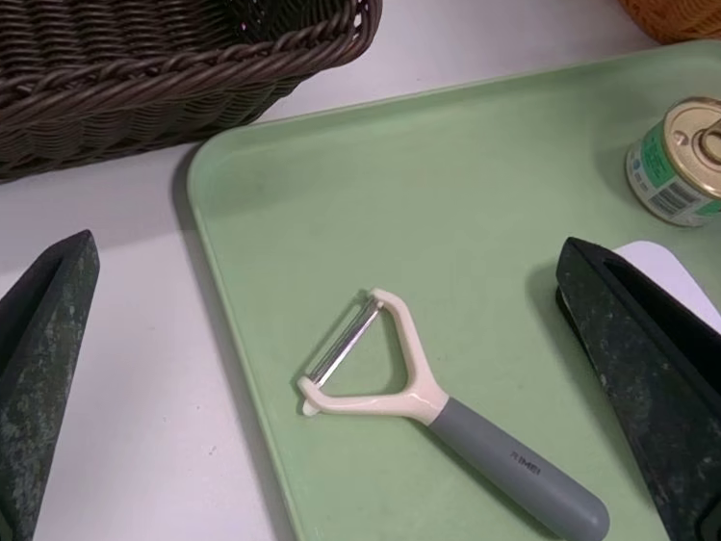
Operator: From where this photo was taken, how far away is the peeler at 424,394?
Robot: 283 mm.
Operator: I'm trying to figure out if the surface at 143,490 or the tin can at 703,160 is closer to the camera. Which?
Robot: The surface at 143,490.
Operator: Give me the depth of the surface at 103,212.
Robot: 293 mm.
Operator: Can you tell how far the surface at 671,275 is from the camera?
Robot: 327 mm.
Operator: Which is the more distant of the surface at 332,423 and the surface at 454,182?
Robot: The surface at 454,182.
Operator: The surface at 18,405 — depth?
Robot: 77 mm.
